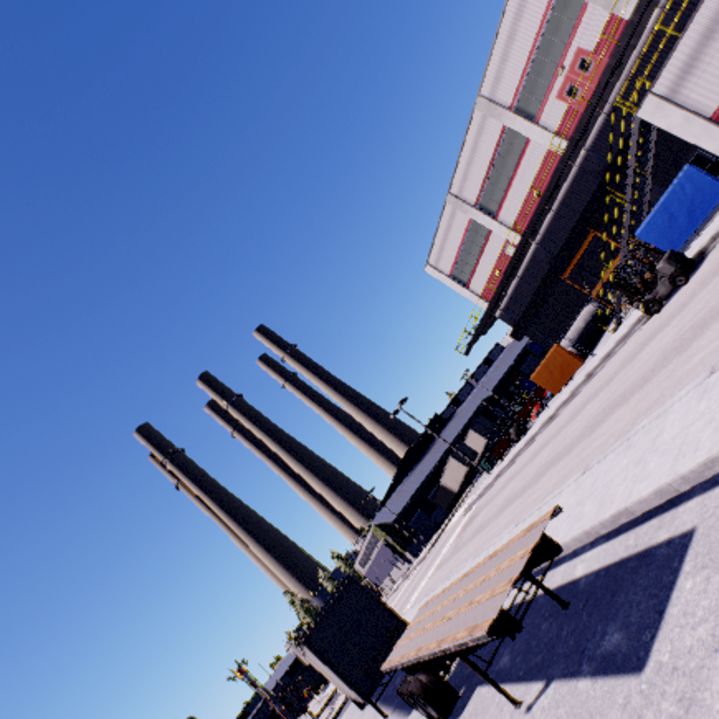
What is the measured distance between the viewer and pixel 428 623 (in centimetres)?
1214

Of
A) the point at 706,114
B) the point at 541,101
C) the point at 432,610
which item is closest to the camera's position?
the point at 432,610

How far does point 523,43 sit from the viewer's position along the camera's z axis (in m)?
29.3

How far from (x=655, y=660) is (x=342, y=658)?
13.6 m

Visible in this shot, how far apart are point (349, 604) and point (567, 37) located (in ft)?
98.2

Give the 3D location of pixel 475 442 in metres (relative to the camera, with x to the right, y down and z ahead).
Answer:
(15.76, 10.82, 70.20)

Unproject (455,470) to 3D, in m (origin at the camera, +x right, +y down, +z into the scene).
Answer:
(12.66, 14.03, 67.95)

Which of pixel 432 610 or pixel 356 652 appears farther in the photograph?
pixel 356 652

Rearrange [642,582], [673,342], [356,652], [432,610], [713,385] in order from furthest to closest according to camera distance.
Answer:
[356,652] → [673,342] → [432,610] → [713,385] → [642,582]

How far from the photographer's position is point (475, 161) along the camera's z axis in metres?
36.5

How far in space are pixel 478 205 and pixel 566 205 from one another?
22.9ft

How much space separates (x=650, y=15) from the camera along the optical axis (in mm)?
24489

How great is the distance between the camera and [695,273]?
61.6ft

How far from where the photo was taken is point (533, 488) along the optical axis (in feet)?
70.5

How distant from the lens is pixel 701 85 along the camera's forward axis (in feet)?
61.3

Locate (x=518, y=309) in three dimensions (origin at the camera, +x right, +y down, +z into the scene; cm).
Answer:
(1340, -420, 4326)

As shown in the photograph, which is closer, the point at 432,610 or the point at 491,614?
the point at 491,614

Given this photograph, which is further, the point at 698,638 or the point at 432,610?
the point at 432,610

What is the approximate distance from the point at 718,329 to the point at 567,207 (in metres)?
25.3

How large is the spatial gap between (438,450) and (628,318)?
2163 inches

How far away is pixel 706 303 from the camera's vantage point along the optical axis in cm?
1417

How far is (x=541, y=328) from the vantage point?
1690 inches

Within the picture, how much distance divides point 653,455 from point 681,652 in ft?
13.5
